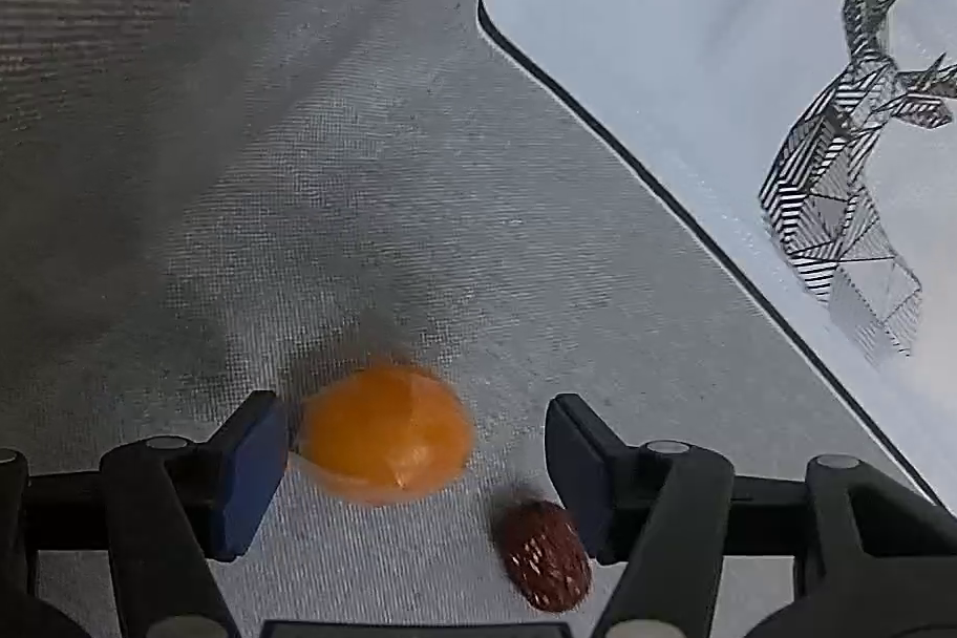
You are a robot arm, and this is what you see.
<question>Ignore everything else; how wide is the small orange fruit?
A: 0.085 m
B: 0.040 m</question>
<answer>B</answer>
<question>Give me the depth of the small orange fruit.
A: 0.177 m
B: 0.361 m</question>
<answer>A</answer>
